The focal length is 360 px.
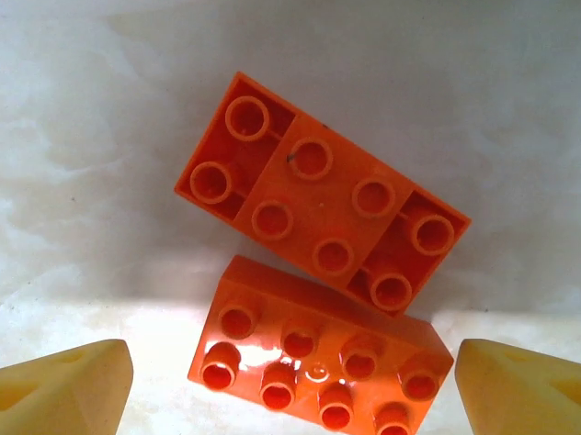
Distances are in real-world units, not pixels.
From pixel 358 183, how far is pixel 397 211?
0.040 ft

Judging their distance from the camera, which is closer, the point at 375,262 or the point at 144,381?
the point at 375,262

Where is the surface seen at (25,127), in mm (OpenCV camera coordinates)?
(-76, -26, 102)

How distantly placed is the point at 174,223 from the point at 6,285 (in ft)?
0.195

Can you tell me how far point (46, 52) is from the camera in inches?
3.85

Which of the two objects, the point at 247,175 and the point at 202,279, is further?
the point at 202,279

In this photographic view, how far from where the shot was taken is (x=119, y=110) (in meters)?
0.100

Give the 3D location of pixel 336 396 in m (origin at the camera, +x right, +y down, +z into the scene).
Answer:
(0.012, 0.046, 0.092)

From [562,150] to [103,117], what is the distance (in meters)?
0.126

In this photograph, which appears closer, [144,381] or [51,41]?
[51,41]

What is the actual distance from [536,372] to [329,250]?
48mm

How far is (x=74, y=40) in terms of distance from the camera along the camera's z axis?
9.7cm

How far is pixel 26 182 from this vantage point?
0.106 m

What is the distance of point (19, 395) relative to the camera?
0.230ft

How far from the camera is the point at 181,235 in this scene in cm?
10.7

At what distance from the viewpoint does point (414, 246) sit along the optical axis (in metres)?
0.081

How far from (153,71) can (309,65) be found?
0.138 ft

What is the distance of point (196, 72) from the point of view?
9.7 centimetres

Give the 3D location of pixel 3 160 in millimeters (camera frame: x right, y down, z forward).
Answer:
(-84, -17, 105)

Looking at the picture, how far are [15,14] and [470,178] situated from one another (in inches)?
5.13

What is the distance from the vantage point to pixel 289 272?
0.106m
